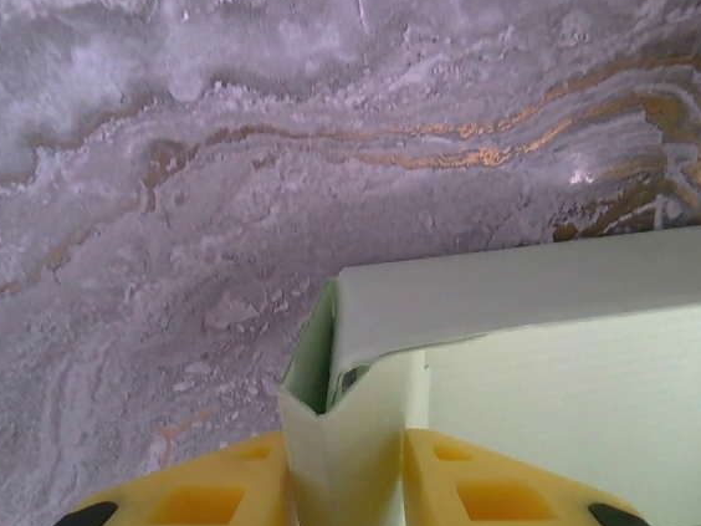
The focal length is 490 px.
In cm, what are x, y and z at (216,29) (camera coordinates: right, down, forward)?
(-2.4, -4.1, 8.6)

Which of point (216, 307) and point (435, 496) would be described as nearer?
point (435, 496)

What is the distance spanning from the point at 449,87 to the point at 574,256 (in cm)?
4.2

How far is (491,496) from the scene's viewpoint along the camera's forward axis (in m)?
0.070

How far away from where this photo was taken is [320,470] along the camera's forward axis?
70 millimetres

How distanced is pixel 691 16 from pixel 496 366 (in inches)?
3.17

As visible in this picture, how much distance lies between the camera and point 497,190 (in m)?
0.104

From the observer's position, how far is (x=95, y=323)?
102 mm

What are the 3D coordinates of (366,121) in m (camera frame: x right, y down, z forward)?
(0.003, -0.027, 0.095)

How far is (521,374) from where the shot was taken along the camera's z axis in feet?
0.368

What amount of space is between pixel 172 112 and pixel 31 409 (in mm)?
74

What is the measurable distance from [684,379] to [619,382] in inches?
0.70

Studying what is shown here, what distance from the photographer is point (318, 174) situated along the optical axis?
9.8 cm

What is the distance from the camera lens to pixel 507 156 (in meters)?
0.101

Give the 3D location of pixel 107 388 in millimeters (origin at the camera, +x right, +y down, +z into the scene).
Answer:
(-55, 28, 108)

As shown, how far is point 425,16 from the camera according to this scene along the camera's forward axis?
90 mm

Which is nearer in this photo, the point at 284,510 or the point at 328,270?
the point at 284,510

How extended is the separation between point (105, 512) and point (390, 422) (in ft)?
0.145

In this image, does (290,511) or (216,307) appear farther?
(216,307)

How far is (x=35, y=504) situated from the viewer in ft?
0.381
